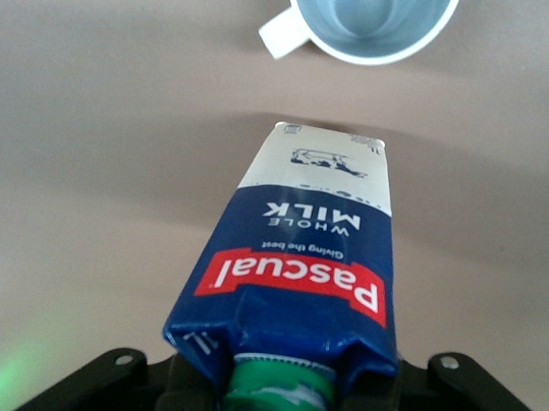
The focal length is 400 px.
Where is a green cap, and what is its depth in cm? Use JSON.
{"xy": [275, 395], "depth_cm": 10.2}
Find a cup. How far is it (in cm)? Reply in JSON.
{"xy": [372, 2], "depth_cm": 27.5}
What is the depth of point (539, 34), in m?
0.276
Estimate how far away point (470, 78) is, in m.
0.292
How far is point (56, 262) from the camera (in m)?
0.394
